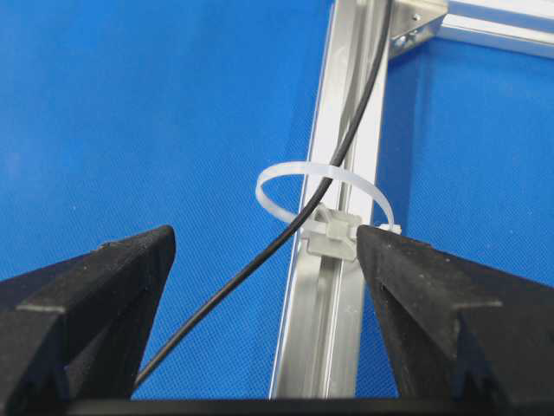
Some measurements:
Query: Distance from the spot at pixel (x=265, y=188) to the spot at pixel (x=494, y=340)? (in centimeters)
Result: Around 19.1 centimetres.
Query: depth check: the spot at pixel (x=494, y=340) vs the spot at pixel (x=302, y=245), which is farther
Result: The spot at pixel (x=302, y=245).
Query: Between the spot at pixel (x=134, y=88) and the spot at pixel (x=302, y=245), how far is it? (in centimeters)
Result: Around 12.4 centimetres.
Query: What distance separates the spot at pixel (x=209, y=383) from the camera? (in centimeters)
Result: Around 22.2 centimetres.
